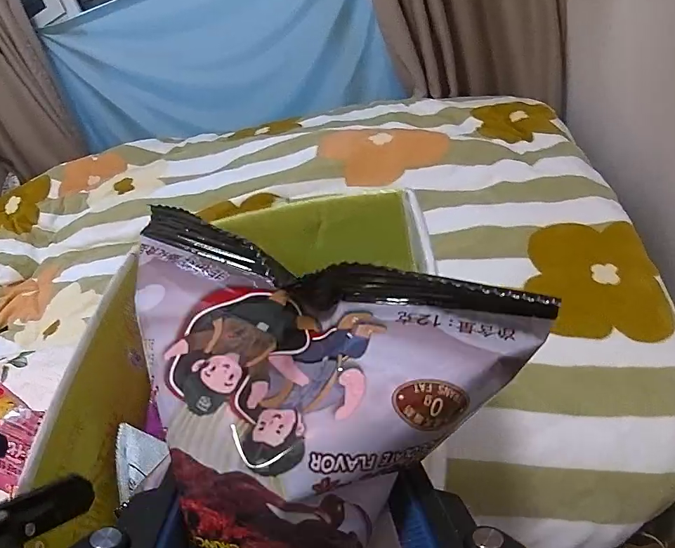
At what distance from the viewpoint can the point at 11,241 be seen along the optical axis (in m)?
1.060

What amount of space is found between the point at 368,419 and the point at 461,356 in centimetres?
2.3

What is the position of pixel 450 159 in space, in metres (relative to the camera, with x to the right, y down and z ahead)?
(0.246, -0.254, 0.902)

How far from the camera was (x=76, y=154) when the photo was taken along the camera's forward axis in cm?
145.2

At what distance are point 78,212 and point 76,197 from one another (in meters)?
0.072

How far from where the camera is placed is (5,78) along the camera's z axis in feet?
3.638

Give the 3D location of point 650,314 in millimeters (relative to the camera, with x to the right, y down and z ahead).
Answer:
(469, 37, 524)

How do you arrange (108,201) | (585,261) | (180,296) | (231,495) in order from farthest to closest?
(108,201) → (585,261) → (180,296) → (231,495)

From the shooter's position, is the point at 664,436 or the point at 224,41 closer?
the point at 664,436

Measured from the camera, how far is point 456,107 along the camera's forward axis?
3.867ft

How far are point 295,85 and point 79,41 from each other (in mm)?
850

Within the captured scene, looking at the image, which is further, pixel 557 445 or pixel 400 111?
pixel 400 111

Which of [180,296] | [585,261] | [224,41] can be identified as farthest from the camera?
[224,41]

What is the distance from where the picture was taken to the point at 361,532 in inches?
3.38

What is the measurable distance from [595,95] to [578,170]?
494 millimetres

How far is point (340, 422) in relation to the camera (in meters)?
0.083

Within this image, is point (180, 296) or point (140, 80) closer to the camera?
point (180, 296)

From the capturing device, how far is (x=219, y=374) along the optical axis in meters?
0.090

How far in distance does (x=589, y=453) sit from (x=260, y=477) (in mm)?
509

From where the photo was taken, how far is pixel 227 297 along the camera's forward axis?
0.325 feet

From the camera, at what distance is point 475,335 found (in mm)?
89

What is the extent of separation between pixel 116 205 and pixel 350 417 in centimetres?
120.1

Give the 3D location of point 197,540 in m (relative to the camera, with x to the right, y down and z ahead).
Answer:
(-0.031, 0.059, 0.080)
